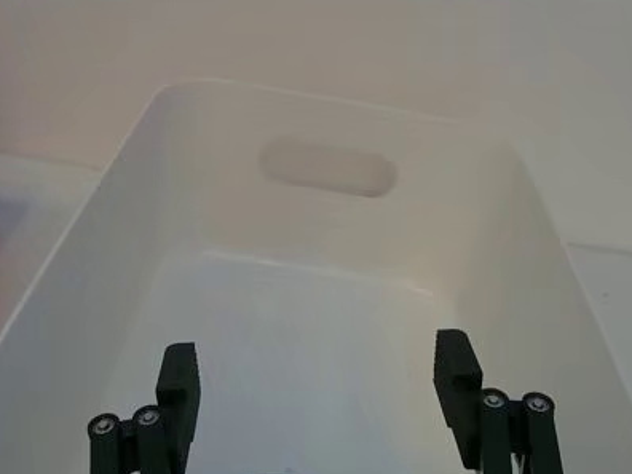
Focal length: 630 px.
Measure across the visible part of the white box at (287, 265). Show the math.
True span ≈ 18.8 cm
Endpoints: (287, 93), (287, 473)
Apparent span = 473 - 93 = 380 px
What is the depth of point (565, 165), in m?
0.429
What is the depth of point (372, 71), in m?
0.401
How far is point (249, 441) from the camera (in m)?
0.288
